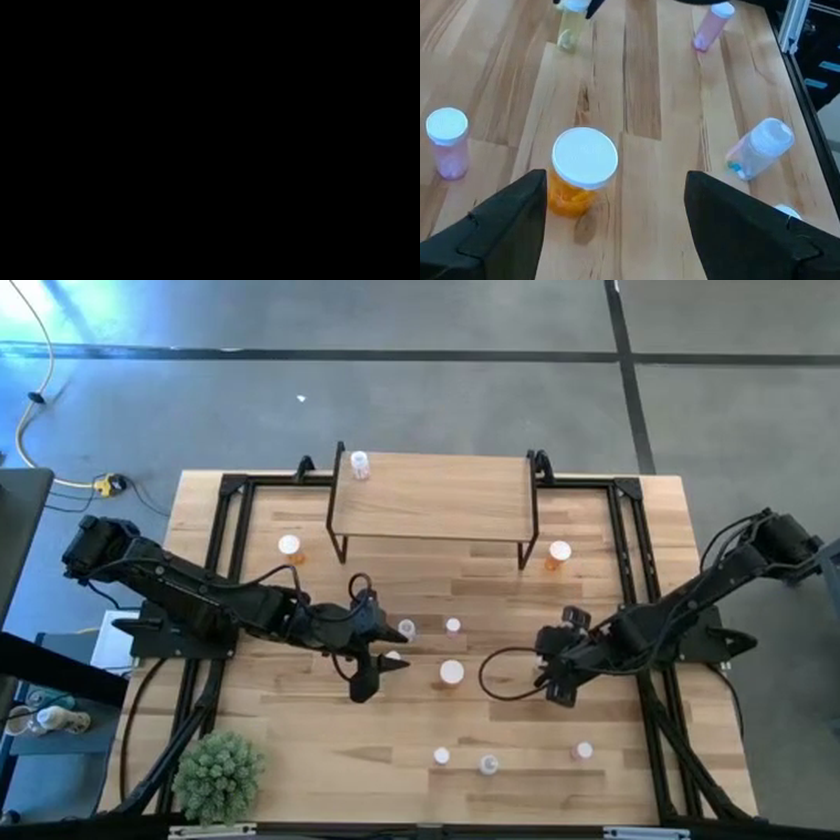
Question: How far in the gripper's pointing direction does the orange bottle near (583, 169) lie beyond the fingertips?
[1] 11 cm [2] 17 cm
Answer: 1

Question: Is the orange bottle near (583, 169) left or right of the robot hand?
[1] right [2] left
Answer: 2

